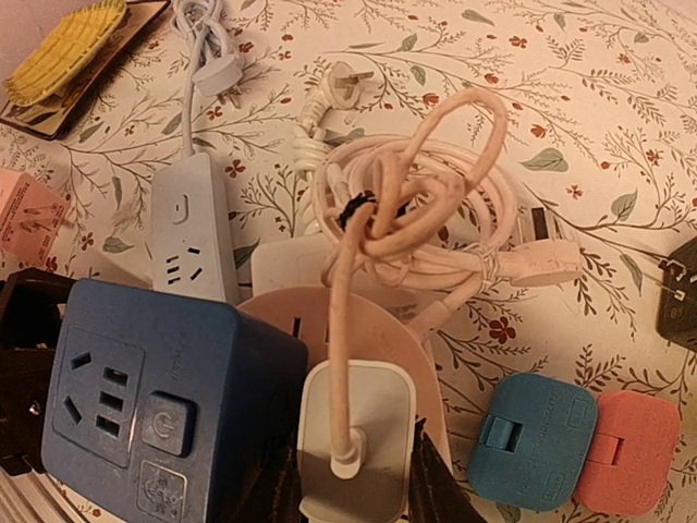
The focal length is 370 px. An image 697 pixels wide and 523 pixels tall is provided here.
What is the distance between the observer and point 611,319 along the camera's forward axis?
172 millimetres

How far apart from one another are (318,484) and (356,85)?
248 mm

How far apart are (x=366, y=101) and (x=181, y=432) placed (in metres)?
0.233

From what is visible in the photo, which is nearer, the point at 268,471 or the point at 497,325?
the point at 268,471

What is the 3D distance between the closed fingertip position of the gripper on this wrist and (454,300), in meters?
0.079

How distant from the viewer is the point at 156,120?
0.268 meters

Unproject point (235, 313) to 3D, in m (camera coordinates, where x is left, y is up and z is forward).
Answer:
(0.024, -0.011, 0.074)

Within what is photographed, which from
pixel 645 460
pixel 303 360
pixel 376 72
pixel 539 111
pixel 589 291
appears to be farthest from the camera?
pixel 376 72

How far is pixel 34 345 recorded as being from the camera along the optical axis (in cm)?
16.8

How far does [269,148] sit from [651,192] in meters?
0.266

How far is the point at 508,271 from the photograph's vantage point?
0.499ft

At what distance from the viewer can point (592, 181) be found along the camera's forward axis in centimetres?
20.2

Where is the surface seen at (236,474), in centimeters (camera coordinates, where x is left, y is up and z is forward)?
(2.5, -4.8, 7.1)

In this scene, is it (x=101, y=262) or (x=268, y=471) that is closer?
(x=268, y=471)

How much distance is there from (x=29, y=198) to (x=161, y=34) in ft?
0.767

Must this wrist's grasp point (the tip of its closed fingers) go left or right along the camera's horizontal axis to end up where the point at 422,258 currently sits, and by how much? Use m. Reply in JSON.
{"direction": "right", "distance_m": 0.028}

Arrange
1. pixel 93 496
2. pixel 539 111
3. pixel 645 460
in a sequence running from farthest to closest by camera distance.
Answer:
pixel 539 111, pixel 645 460, pixel 93 496

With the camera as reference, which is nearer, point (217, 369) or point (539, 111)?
point (217, 369)

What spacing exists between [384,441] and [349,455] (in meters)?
0.010

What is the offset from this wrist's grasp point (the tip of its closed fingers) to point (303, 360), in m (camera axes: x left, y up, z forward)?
(0.015, 0.022, 0.015)

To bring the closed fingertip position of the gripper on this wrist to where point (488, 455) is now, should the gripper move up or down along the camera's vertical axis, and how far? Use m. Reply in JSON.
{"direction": "down", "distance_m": 0.039}

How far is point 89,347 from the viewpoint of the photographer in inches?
2.93

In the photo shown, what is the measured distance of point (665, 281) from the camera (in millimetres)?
171

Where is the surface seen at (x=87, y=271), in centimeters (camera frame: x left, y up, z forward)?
(19.3, -1.0, 22.6)

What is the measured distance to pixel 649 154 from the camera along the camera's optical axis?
203mm

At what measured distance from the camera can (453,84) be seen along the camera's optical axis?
0.787 feet

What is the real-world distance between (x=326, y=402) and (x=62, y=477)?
7.5 cm
